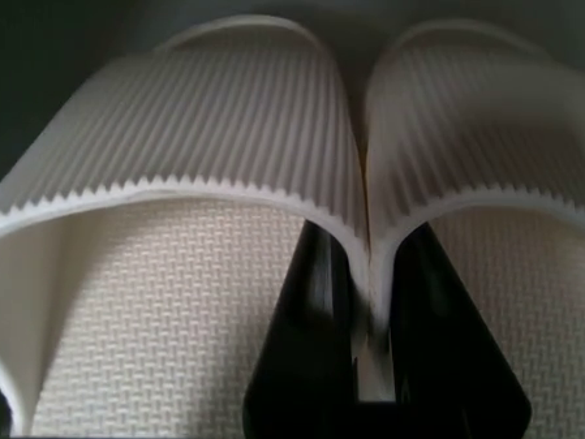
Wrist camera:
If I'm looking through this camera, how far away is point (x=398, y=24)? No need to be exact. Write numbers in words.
twenty-seven centimetres
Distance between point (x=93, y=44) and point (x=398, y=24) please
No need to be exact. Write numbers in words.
twenty centimetres
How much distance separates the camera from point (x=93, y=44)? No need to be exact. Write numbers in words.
twenty-eight centimetres
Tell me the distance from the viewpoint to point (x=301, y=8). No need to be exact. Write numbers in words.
twenty-eight centimetres
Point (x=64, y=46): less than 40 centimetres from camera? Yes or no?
yes
